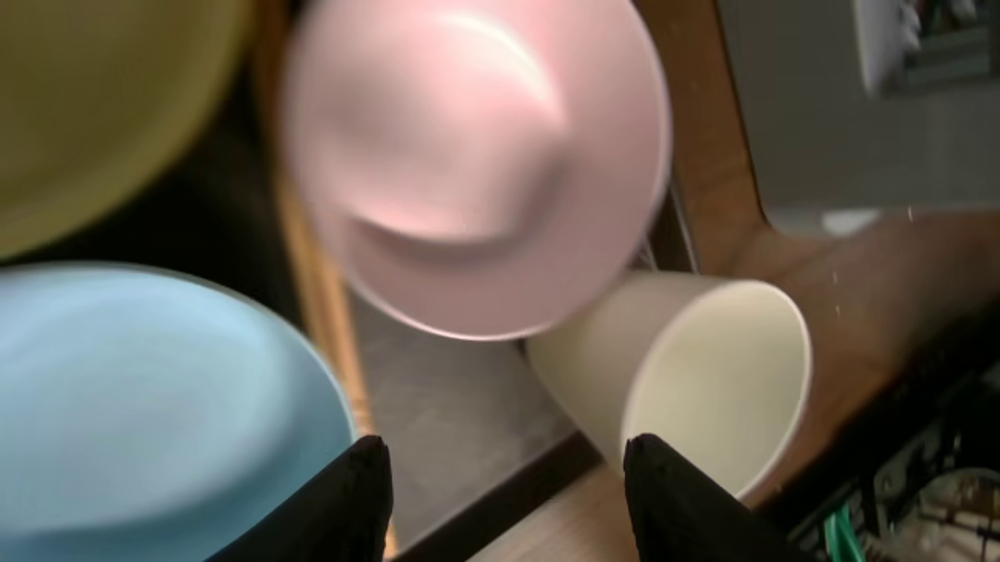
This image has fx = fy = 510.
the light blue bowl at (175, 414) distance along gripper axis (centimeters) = 5.9
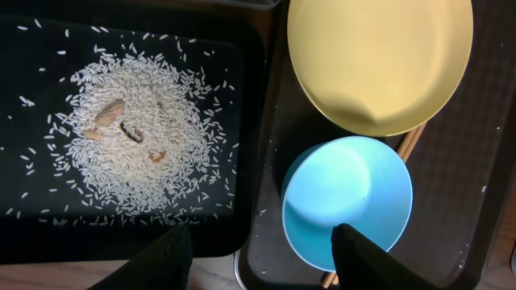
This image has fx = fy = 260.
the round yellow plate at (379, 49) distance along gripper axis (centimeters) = 19.8
